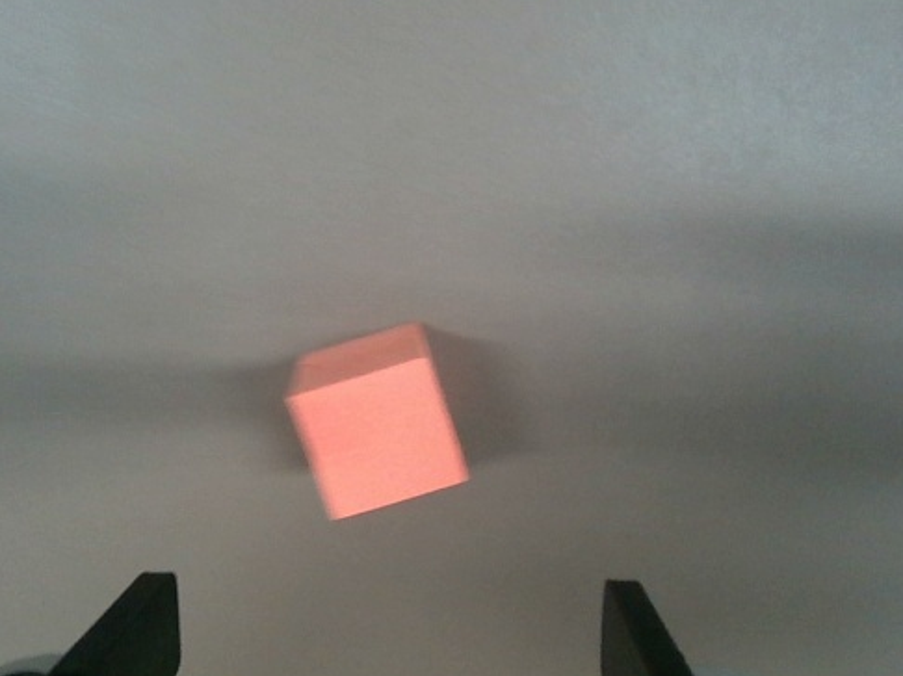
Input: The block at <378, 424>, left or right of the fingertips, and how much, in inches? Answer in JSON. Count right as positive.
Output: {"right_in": -0.6}
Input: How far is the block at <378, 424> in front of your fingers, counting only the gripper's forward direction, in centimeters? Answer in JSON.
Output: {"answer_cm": 13.6}
